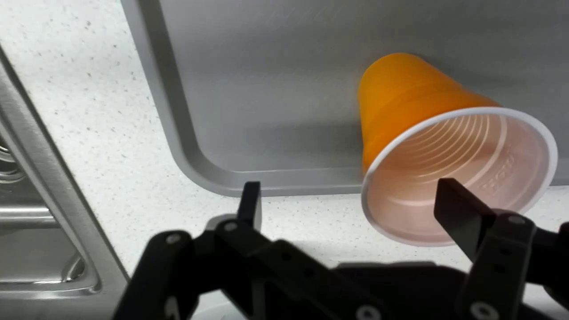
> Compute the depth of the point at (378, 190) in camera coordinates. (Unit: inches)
approximately 7.4 inches
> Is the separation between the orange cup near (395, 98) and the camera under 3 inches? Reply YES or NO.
NO
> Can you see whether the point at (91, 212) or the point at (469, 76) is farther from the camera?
the point at (91, 212)
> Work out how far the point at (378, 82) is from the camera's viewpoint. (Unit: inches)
approximately 8.6 inches
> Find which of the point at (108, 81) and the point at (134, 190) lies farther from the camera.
the point at (134, 190)
